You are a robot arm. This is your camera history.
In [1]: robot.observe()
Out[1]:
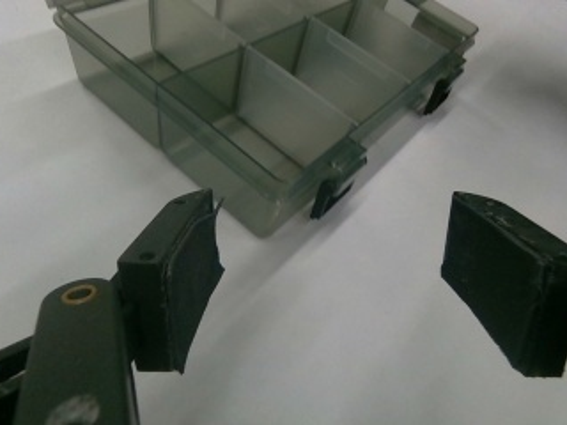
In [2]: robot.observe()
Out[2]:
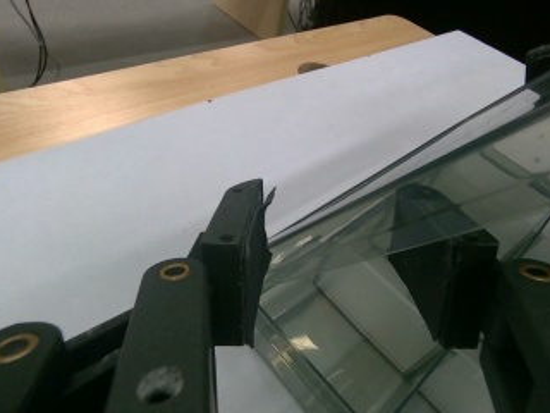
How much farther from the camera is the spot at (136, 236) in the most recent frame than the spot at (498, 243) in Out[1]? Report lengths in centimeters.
13.4cm
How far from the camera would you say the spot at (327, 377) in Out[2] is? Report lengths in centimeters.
approximately 16.7cm
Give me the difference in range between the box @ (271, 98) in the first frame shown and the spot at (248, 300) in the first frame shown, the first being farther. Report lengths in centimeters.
approximately 3.0cm
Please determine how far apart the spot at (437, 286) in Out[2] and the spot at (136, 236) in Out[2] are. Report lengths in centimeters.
approximately 16.3cm
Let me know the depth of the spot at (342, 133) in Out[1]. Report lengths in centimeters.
approximately 16.2cm
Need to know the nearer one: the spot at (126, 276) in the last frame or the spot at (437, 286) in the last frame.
the spot at (437, 286) in the last frame
